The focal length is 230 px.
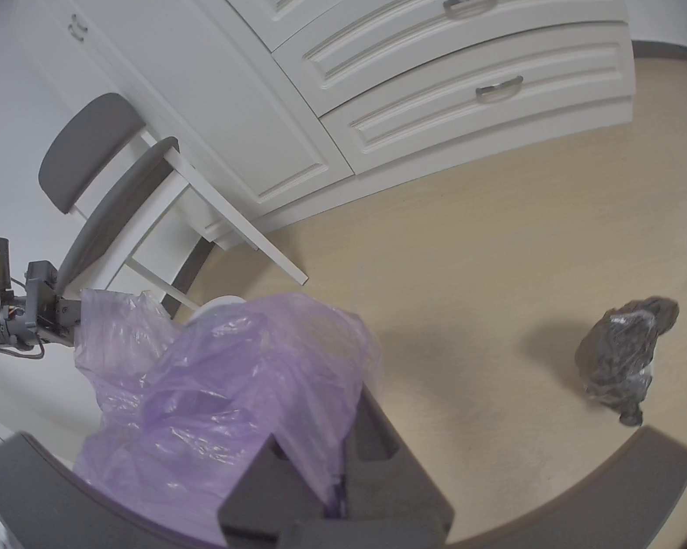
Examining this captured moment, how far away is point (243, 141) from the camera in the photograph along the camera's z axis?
20.76 inches

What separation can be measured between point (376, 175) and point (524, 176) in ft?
1.19

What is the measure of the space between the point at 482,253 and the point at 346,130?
0.40m

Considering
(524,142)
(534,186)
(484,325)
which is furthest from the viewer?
(524,142)

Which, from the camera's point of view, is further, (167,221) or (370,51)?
(167,221)

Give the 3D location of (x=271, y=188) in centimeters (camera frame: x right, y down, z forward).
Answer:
(-22.7, -27.1, 66.4)

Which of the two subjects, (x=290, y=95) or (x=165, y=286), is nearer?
(x=290, y=95)

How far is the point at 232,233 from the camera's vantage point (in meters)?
0.92

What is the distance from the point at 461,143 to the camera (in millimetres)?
455

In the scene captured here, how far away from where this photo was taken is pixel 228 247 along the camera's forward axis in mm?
1003

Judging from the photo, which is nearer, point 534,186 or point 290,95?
point 534,186

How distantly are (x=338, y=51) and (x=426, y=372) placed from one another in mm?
591

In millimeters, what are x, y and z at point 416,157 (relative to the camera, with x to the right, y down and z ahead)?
(187, -289, 512)

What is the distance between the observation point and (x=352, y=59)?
335 mm

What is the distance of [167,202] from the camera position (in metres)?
0.32

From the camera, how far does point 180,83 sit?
1.238 feet

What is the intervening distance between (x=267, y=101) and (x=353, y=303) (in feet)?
1.66

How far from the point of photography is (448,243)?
1.343ft

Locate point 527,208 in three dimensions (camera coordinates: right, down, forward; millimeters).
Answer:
(347, -117, 348)

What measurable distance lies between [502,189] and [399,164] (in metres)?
0.26

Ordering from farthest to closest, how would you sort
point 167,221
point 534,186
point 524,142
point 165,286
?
point 167,221 → point 165,286 → point 524,142 → point 534,186

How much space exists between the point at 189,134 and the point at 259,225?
416 mm

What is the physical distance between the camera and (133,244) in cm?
30.5
